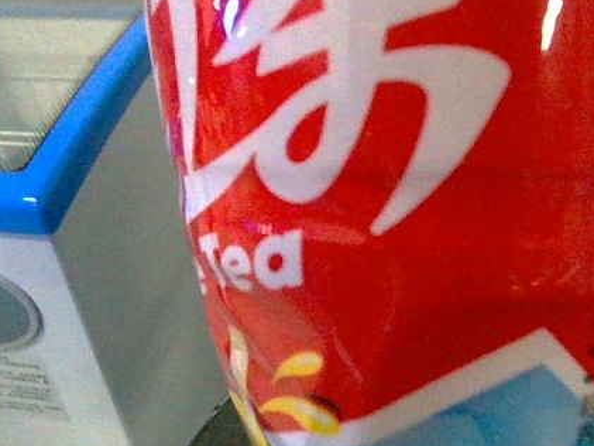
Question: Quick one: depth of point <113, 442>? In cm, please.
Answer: 43.7

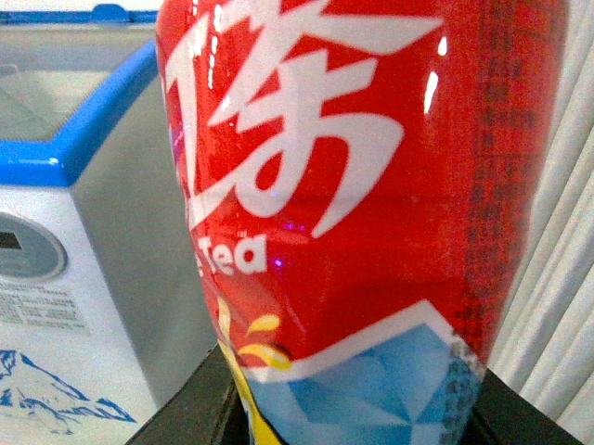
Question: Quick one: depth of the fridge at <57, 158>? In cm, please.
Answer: 27.9

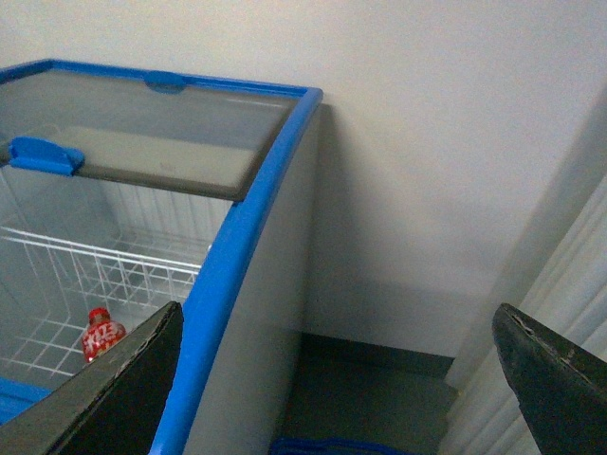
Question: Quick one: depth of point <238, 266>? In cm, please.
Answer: 32.7

